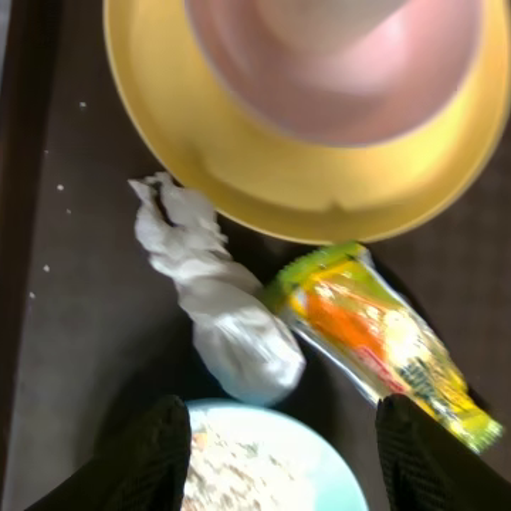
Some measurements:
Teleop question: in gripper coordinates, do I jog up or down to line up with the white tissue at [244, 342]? down
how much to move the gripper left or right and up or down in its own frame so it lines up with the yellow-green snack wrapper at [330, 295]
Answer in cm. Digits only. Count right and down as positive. 2.3, 3.0
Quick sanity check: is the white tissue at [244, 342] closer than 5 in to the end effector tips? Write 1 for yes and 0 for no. 1
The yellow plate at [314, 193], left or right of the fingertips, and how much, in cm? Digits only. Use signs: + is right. 1.7
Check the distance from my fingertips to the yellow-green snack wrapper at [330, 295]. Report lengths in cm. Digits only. 10.7
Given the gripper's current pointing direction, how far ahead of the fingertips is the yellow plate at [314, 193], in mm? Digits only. 131
